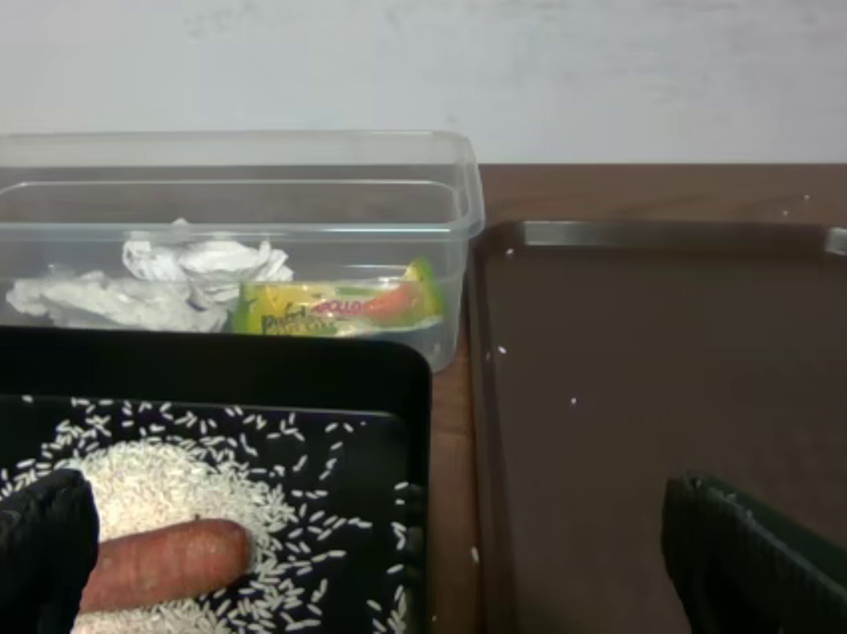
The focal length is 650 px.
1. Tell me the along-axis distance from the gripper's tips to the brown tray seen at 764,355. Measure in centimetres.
24.2
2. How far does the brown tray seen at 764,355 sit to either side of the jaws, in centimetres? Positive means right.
22.3
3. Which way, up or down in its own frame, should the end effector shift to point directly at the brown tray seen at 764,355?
down
